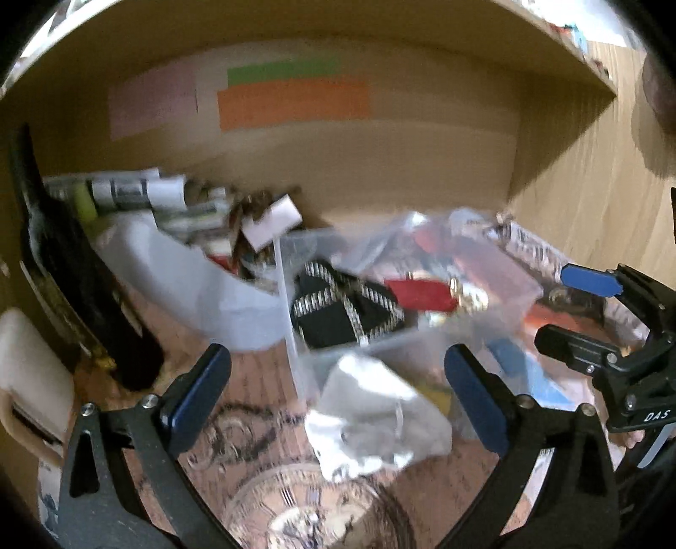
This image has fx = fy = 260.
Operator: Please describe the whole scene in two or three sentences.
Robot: A translucent plastic bin filled with assorted small items stands in a wooden compartment, with a crumpled white object in front of it and a dark bottle to the left. Papers and other clutter are piled around the bin, and coloured paper notes are attached to the back panel. Black gripper parts with dark blue pads extend into the foreground, above a surface printed with a clock face.
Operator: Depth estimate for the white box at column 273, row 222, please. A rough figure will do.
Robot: 31 cm
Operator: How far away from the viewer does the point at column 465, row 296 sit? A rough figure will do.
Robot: 27 cm
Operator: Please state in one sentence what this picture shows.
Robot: The picture shows a robotic gripper positioned before a cluttered wooden shelf that holds a translucent plastic container of assorted items, a dark bottle and various papers.
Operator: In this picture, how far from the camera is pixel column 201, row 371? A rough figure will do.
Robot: 8 cm
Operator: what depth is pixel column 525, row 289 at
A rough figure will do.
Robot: 23 cm
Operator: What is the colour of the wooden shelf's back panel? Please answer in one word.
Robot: Beige
